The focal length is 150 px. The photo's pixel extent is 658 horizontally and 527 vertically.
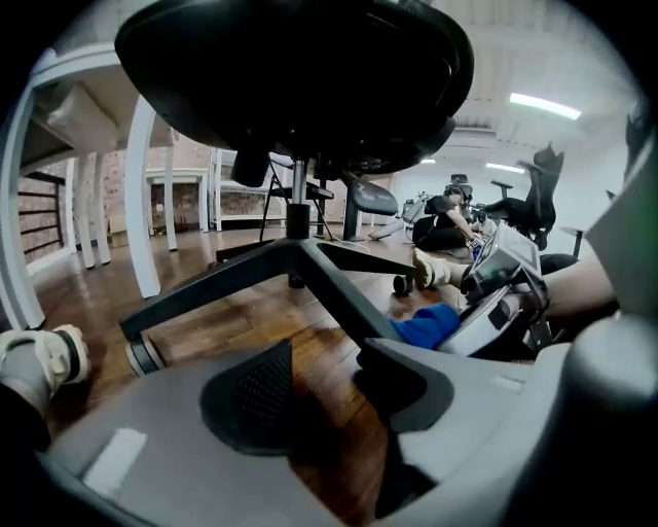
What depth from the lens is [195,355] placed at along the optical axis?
0.187 m

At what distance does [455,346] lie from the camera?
0.102 meters

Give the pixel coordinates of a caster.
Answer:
(144, 356)

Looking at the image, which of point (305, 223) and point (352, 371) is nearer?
point (352, 371)

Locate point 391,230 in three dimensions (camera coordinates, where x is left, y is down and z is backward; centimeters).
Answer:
(-68.2, -35.0, -161.2)

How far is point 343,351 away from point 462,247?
148.1 centimetres

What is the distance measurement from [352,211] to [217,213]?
1.562 m

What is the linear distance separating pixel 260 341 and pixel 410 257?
988 mm

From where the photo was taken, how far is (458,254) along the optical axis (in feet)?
3.759

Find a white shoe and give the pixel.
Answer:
(42, 356)

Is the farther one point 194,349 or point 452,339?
point 194,349

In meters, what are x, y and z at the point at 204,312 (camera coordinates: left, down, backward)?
(0.293, 0.119, -0.296)

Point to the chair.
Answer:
(298, 73)

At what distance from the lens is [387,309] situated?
37.9 centimetres

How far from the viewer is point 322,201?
162.7 cm

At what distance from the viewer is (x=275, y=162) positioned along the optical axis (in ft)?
3.453

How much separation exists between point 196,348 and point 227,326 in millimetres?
76

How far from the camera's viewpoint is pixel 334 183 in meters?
3.644

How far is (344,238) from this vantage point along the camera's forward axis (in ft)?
4.796

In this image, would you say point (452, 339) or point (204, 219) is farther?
point (204, 219)
